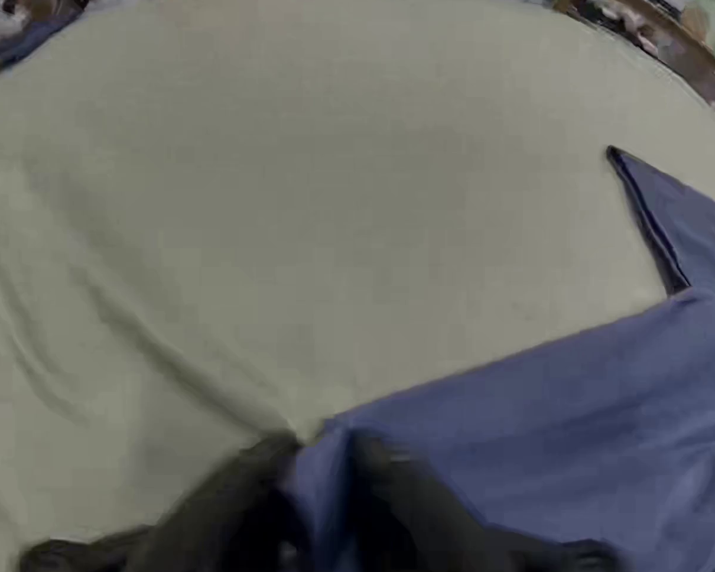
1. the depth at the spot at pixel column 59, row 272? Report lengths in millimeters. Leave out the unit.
125
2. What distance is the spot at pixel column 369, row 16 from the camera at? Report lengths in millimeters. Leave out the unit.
316
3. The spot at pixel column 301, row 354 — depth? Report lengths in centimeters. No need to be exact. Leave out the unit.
12
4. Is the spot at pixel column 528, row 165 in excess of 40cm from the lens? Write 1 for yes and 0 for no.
0
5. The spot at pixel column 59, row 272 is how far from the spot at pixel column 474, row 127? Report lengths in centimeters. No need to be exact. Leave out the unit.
26
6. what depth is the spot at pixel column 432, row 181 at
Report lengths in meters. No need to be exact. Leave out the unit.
0.17
